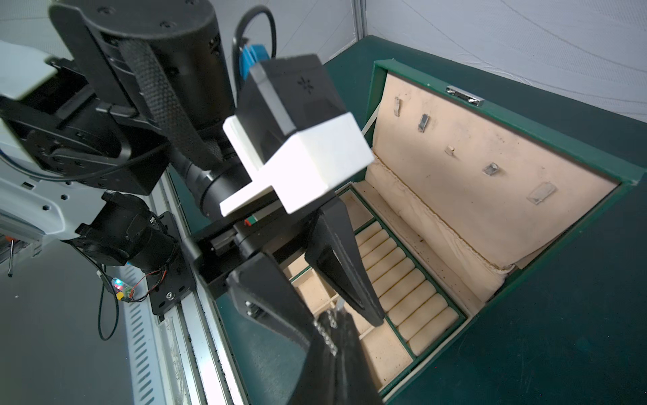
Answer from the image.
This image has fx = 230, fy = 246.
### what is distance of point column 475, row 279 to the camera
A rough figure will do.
10in

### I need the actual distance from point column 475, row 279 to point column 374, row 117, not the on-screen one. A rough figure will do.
9in

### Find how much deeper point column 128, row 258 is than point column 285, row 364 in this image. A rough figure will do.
2in

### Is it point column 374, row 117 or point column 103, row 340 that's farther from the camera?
point column 103, row 340

